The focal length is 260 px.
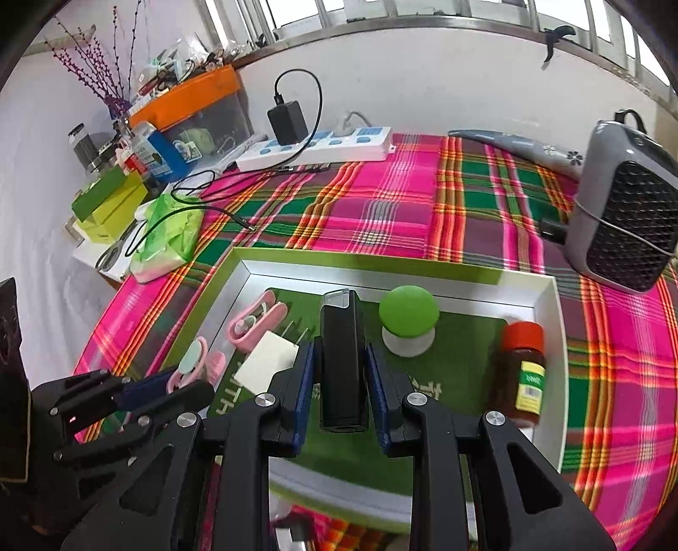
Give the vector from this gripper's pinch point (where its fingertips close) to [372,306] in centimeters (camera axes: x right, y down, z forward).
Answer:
(2.3, -2.1, 5.0)

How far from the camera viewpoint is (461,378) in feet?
0.440

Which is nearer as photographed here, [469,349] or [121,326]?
[469,349]

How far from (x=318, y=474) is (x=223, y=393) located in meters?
0.087

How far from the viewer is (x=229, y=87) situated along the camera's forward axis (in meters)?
0.431

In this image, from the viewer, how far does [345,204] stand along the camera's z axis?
0.832ft

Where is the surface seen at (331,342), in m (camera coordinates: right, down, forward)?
(-0.003, 0.026, 0.115)

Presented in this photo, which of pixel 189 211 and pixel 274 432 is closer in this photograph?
pixel 274 432

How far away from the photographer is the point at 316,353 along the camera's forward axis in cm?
11.4

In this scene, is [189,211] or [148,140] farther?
[148,140]

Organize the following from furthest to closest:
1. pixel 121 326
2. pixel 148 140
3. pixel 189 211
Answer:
pixel 148 140 > pixel 189 211 > pixel 121 326

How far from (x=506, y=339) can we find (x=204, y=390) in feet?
0.564

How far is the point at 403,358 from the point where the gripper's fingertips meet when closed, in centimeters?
4.6

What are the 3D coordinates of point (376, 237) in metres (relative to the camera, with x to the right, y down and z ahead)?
(0.034, -0.042, 0.224)

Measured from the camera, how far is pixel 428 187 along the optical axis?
259 millimetres

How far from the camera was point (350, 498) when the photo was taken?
0.107m

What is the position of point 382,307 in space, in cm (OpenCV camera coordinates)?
(2.5, 1.3, 14.3)

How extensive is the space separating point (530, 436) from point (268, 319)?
0.608 feet

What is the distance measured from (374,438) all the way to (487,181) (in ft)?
0.925

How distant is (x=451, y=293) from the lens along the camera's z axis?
0.530ft

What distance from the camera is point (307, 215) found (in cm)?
26.0

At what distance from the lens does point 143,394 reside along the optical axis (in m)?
0.114

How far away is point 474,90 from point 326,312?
0.509 m

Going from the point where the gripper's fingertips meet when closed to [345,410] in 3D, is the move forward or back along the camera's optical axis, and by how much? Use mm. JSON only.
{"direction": "back", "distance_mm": 28}

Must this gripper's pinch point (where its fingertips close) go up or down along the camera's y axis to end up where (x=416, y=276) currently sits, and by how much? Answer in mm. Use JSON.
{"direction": "up", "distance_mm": 42}

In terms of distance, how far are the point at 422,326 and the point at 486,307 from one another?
0.061 metres

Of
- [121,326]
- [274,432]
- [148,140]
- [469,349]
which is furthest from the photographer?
[148,140]
